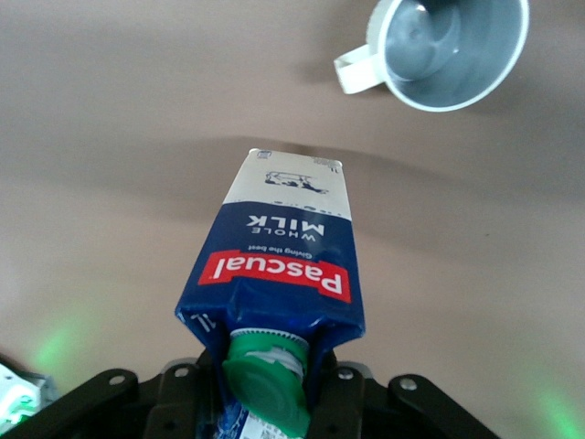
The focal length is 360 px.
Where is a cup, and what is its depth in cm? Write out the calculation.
Pixel: (452, 47)
Opposite edges: (341, 56), (519, 56)
Span in the image = 519 - 341 = 178 px
Physical span: about 12.9 cm
Depth = focal length * physical span / span in the image = 360 * 12.9 / 178 = 26.1 cm
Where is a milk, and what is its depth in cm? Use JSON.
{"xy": [284, 257], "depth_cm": 14.6}
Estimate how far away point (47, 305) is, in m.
0.47
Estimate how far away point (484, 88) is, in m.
0.22
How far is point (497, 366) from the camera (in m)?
0.47
